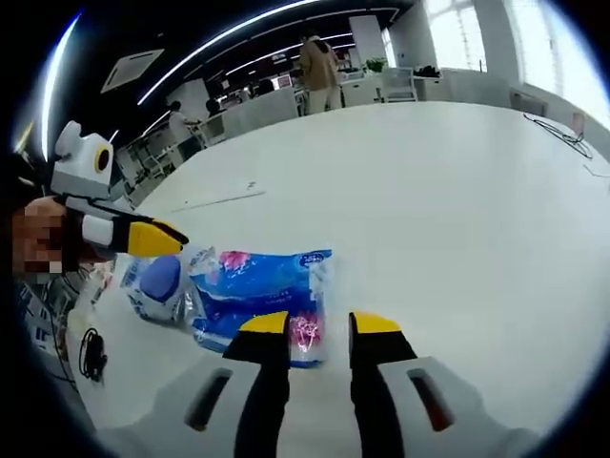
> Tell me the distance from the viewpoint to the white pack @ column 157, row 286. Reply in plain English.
I'd estimate 20.1 cm.
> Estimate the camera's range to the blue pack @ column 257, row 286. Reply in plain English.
Roughly 16.1 cm from the viewpoint.
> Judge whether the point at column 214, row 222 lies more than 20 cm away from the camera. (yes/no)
yes
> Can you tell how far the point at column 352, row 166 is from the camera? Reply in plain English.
It's 31.9 cm away.
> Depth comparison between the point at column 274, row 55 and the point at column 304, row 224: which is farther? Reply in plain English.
The point at column 274, row 55 is further.
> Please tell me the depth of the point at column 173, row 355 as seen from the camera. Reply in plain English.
The camera is 13.5 cm from the point at column 173, row 355.
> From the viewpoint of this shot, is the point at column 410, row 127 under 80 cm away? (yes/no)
yes
